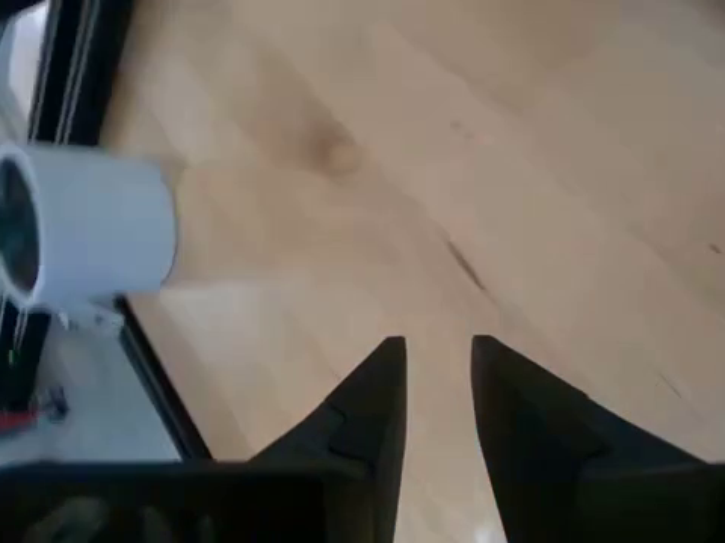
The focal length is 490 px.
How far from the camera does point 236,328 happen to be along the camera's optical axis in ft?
0.985

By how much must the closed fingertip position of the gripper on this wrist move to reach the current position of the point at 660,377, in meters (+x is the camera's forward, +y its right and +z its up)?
(0.035, 0.073, -0.014)

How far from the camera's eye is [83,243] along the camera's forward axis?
0.292 meters

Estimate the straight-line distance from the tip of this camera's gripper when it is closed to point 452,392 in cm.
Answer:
9.6

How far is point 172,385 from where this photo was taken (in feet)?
1.196

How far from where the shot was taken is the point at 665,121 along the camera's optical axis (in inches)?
5.32

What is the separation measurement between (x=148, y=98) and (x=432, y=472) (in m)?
0.298

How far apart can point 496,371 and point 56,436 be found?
0.628m

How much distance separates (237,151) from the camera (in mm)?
279

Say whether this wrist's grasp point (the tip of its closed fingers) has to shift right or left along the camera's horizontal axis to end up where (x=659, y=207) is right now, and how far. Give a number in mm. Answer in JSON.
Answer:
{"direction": "right", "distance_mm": 69}

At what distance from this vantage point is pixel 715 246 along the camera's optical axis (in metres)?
0.130

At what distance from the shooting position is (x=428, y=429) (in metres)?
0.208

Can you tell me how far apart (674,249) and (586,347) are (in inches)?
1.64

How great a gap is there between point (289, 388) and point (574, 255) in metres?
0.172

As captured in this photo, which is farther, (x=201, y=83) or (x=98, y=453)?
(x=98, y=453)

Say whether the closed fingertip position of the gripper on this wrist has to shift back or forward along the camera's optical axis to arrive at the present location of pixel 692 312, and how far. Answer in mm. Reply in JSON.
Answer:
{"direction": "forward", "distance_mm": 28}

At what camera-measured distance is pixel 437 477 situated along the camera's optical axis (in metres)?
0.207

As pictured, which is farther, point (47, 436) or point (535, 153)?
point (47, 436)

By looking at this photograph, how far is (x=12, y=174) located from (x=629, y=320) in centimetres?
34.0

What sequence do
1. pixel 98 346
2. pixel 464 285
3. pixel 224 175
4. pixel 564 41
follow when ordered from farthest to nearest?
pixel 98 346 → pixel 224 175 → pixel 464 285 → pixel 564 41

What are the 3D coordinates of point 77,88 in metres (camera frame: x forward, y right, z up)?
(0.369, -0.205, 0.133)

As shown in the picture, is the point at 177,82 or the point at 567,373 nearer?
the point at 567,373

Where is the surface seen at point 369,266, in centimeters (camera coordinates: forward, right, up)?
(22.0, 0.4, 0.2)

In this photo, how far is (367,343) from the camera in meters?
0.227

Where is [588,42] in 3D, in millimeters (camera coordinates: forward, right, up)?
(147, 71, 72)

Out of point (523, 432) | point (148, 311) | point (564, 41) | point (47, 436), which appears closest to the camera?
point (523, 432)

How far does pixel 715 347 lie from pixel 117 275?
0.316m
